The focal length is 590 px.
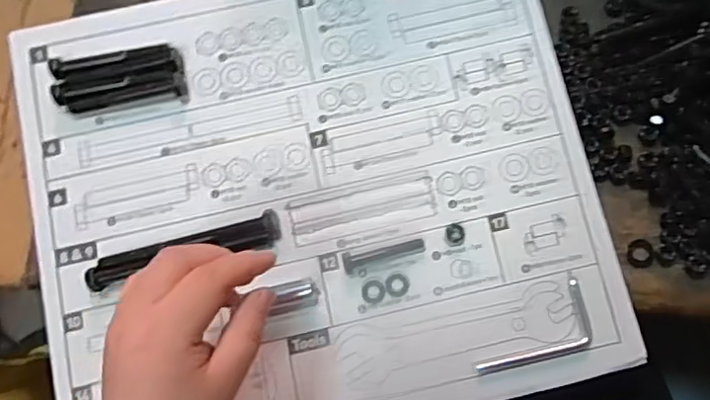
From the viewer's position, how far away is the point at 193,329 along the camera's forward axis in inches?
11.47

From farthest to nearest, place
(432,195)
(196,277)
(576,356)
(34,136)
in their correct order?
(34,136), (432,195), (576,356), (196,277)

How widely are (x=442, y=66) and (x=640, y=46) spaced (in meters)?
0.146

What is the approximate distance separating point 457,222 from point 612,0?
0.207 metres

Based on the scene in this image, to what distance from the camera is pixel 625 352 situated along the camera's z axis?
0.355 meters

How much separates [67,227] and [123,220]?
0.039m

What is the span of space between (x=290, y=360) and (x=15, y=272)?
0.686ft

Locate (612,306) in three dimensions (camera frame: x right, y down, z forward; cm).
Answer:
(17.2, 7.1, 36.4)

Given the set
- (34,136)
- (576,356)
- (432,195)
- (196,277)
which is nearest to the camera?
(196,277)

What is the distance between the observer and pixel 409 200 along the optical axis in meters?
0.407

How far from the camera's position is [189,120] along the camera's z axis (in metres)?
0.449

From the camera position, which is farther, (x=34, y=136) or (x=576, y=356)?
(x=34, y=136)

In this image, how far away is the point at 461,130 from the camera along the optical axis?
16.25 inches

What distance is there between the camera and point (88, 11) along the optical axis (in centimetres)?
50.0

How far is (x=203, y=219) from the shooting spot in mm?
429

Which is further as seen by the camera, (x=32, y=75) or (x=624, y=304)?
(x=32, y=75)

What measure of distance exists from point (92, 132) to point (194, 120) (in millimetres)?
72

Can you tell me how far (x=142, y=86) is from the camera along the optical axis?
45.6cm

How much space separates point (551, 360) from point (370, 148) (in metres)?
0.191

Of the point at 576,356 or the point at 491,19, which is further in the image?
the point at 491,19

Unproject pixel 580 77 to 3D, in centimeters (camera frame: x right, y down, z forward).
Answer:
(16.5, -8.9, 41.1)

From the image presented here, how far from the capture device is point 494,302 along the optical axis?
15.01 inches

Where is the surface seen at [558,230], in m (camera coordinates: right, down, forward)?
(0.140, 0.021, 0.383)
